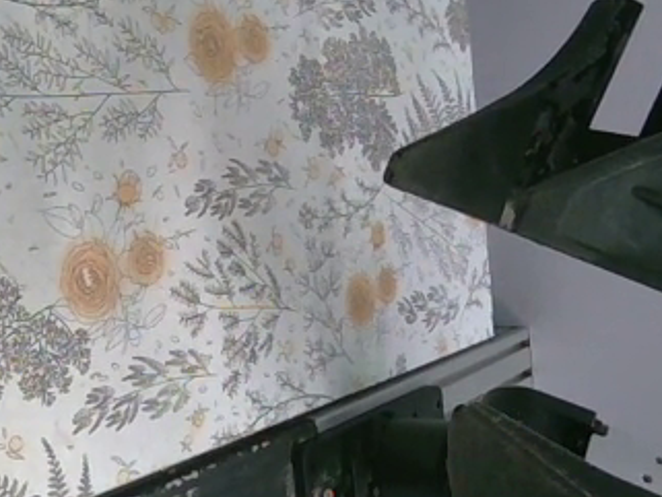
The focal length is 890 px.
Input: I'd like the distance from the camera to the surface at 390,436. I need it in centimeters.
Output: 61.9cm
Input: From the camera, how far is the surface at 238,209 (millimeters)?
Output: 542mm
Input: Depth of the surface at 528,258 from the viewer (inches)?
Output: 35.9in
